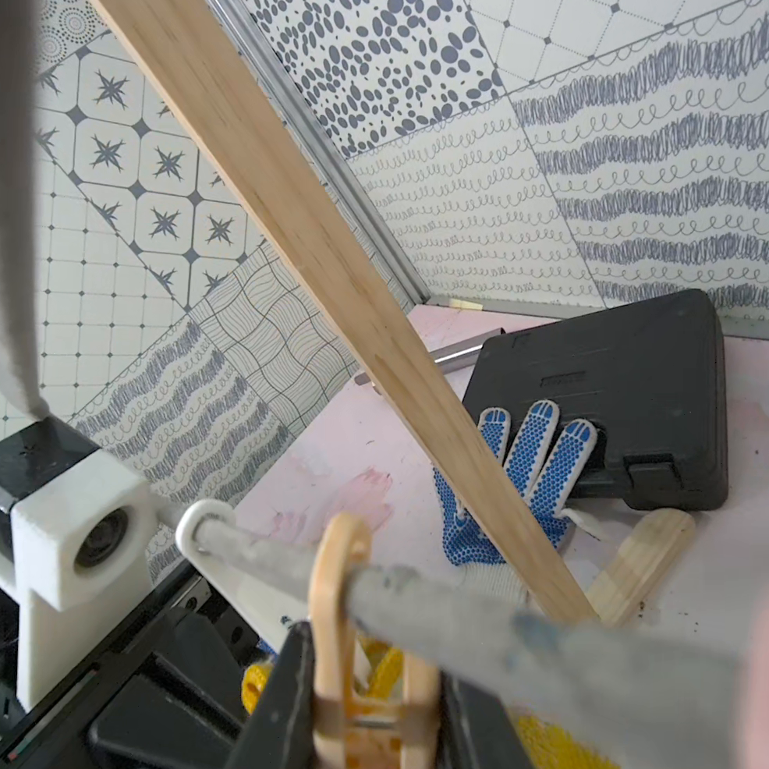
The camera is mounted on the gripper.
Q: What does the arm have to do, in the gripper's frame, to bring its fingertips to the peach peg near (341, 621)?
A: left by 0.4 centimetres, up by 2.4 centimetres, back by 1.3 centimetres
